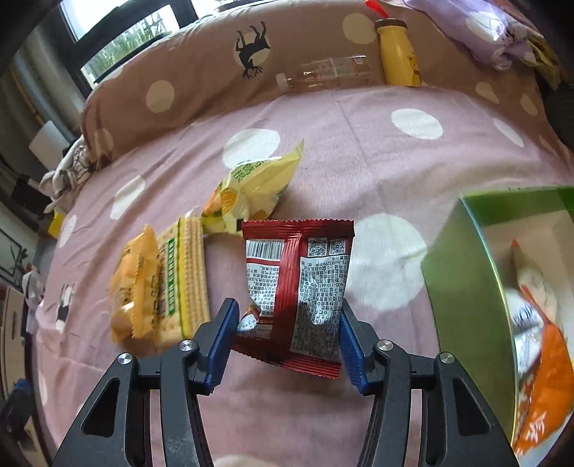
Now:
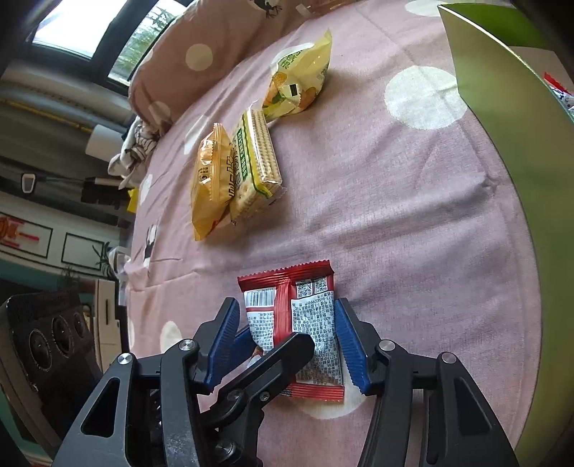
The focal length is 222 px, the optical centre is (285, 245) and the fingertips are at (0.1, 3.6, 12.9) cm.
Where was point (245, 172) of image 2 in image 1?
[173, 308]
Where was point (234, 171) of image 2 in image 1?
[159, 295]
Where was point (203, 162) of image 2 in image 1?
[126, 279]
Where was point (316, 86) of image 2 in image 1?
[267, 209]
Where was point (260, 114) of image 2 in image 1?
[198, 225]
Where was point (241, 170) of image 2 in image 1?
[167, 299]
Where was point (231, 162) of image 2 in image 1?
[157, 282]
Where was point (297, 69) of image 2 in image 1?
[251, 186]
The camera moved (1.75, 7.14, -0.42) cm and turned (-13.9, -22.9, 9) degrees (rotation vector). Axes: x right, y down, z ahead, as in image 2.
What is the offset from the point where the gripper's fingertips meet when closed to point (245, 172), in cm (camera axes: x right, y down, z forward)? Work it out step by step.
Same point in image 1: (173, 308)
Lens distortion: too large to triangulate
Depth by eye ≈ 16.6 cm
Right of the camera ≈ -3.1 cm
Down from the camera ≈ -5.7 cm
Offset = (right, down, depth) - fingertips = (-3.1, -5.7, 16.6) - (0.1, 3.6, 12.9) = (-3.2, -9.3, 3.7) cm
Is that point where the fingertips would close? no
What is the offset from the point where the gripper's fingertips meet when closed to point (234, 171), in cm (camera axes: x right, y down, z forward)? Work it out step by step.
Same point in image 1: (159, 295)
Lens distortion: too large to triangulate
Depth by eye ≈ 18.7 cm
Right of the camera ≈ -4.6 cm
Down from the camera ≈ -6.6 cm
Offset = (right, down, depth) - fingertips = (-4.6, -6.6, 18.7) - (0.1, 3.6, 12.9) = (-4.7, -10.2, 5.8) cm
Is that point where the fingertips would close? no
